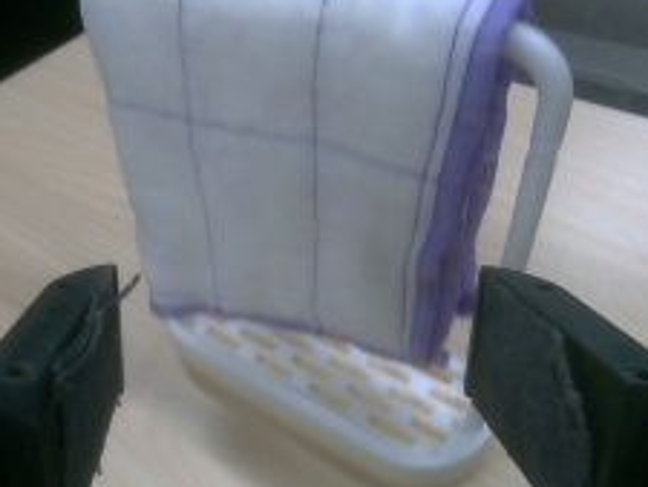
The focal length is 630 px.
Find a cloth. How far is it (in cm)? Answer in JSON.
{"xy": [303, 73], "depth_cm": 17.1}
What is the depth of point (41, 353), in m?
0.07
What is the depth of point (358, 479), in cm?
27.3
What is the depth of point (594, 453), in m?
0.07
